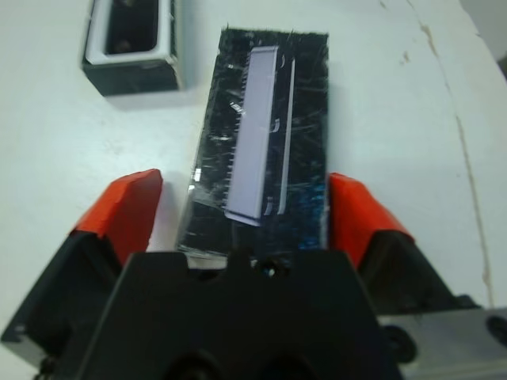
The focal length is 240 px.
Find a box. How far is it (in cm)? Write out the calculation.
Pixel: (257, 199)
Endpoints: (201, 141), (325, 145)
Size in the image = √((325 − 201)² + (145 − 141)²) = 124 px
Real size ≈ 5.0 cm
Distance = focal length × real size ÷ size in the image = 240 × 5.0 ÷ 124 = 9.7 cm
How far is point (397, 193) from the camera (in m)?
0.115
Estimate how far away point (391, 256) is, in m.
0.073
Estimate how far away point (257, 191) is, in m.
0.090
